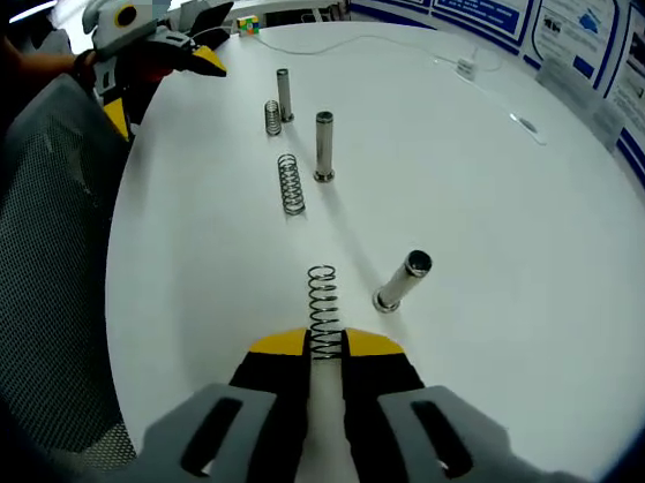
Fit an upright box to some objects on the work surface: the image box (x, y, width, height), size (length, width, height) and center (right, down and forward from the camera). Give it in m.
- silver metal pin: [373, 250, 60, 64]; [0.014, 0.013, 0.056]; [0.037, 0.024, 0.119] m

